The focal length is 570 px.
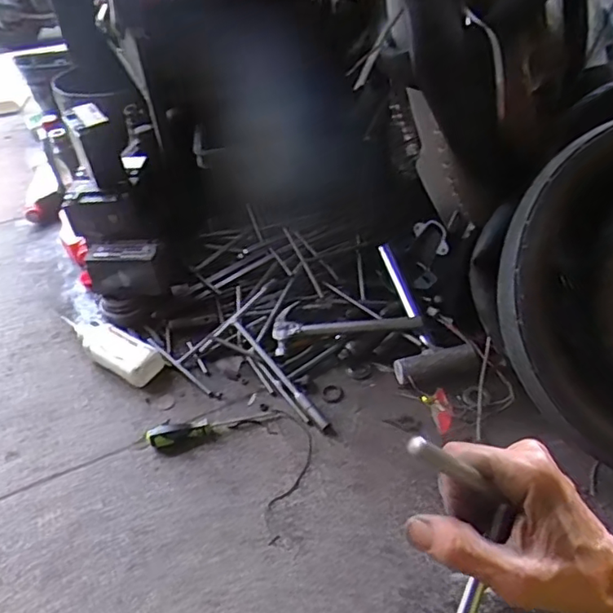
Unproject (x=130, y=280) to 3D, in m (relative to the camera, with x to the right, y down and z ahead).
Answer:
(-0.410, -0.062, 1.319)

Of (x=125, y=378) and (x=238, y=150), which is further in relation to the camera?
(x=238, y=150)

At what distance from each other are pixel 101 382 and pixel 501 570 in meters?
1.000

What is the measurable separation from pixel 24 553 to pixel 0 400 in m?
0.354

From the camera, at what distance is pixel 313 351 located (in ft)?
3.660

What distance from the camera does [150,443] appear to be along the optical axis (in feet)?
3.284

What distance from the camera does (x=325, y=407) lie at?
104.6 centimetres

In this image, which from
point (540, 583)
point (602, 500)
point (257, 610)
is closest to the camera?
point (540, 583)

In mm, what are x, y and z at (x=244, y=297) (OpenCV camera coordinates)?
(-134, -18, 1219)

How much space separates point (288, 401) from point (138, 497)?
0.303 metres

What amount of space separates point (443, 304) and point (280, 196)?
1.492 ft

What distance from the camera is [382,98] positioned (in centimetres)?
121.5

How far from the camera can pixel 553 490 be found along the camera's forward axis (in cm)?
27.9

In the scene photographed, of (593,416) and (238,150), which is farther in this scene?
(238,150)

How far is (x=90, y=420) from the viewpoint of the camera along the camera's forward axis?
41.95 inches

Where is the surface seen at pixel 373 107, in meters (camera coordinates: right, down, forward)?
(0.145, -0.430, 1.224)

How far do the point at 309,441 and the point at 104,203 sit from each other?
0.658 m

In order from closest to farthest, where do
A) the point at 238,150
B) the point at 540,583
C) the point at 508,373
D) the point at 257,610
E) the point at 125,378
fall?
the point at 540,583
the point at 257,610
the point at 508,373
the point at 125,378
the point at 238,150

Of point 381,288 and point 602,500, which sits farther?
point 381,288

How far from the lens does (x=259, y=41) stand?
131.6cm

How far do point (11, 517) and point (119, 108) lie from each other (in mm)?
962

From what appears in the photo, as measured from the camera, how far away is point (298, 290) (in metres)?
1.213

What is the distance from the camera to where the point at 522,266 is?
0.823 m
